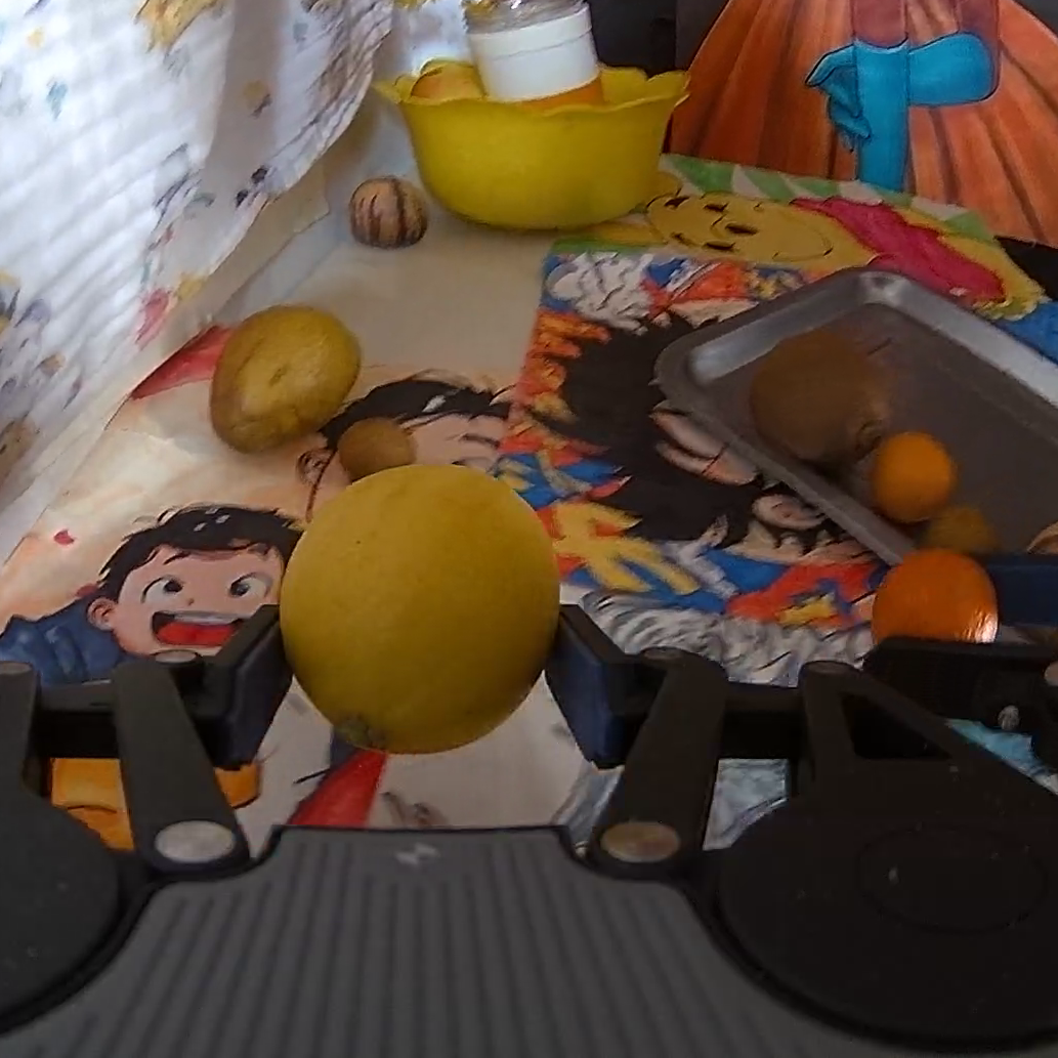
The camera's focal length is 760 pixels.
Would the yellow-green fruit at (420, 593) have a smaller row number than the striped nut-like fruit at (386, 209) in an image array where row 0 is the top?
no
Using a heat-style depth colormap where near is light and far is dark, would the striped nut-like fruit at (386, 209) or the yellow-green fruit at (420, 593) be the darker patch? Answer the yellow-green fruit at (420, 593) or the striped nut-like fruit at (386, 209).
the striped nut-like fruit
